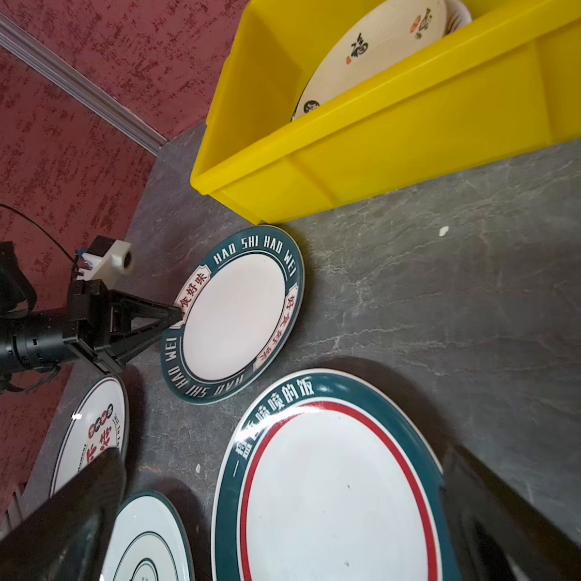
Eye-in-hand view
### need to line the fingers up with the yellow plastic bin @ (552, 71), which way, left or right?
Right, as far as I can tell.

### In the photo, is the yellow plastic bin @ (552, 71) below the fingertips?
No.

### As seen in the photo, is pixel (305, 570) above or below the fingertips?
Pixel (305, 570) appears below the fingertips in the photo.

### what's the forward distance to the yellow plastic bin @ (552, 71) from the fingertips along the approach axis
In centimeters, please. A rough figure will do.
12 centimeters.

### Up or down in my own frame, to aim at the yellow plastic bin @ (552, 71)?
Move up in the image.

